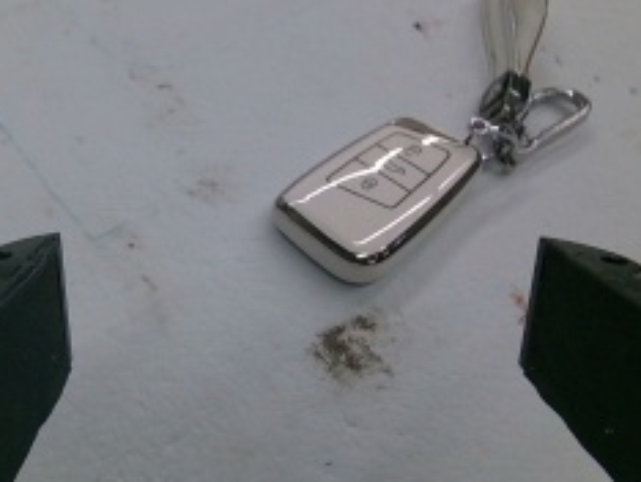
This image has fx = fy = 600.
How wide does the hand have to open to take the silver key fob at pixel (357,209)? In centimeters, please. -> 3.9 centimeters
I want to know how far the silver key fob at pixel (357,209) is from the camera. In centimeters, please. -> 18.4 centimeters
